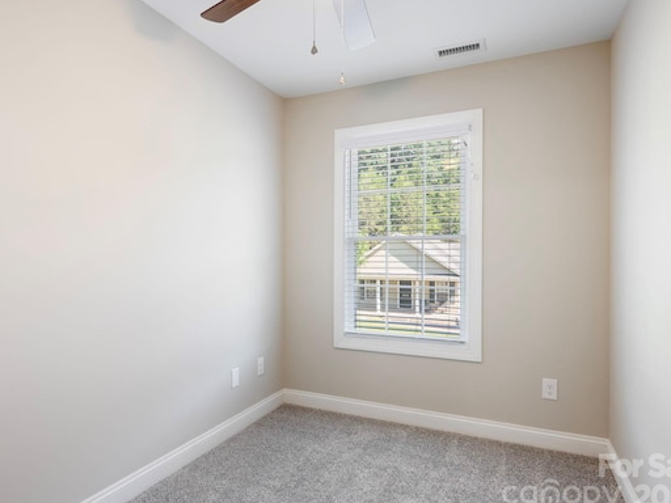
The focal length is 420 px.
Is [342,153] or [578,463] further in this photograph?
[342,153]

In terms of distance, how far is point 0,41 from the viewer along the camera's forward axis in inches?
60.9

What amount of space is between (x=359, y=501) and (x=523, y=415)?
51.6 inches

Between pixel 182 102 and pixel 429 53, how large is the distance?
1.59 m

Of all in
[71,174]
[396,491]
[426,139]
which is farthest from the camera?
[426,139]

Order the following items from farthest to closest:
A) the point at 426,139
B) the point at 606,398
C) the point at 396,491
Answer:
the point at 426,139 → the point at 606,398 → the point at 396,491

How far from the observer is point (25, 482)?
5.32 ft

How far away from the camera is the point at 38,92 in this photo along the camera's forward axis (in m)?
1.67

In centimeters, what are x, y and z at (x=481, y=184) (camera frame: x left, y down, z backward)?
(-99, -46, -290)

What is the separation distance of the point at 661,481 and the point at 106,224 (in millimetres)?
2566

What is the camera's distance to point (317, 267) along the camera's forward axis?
3.39 metres

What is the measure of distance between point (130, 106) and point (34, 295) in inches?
40.6

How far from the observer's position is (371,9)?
2.26 m

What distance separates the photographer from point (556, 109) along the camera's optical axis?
2717 millimetres

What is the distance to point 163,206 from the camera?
2.29 m

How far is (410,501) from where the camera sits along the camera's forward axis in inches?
83.5

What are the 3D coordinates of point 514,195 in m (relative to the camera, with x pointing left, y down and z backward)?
(-1.17, -0.37, -2.83)

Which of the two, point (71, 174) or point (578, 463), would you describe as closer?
point (71, 174)

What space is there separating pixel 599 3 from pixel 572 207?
1.10 meters

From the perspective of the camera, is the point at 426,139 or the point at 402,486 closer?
the point at 402,486

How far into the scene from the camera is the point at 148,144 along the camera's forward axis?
7.21ft

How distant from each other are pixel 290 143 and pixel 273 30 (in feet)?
3.65

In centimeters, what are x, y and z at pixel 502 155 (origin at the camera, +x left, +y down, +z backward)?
(-111, -64, -286)
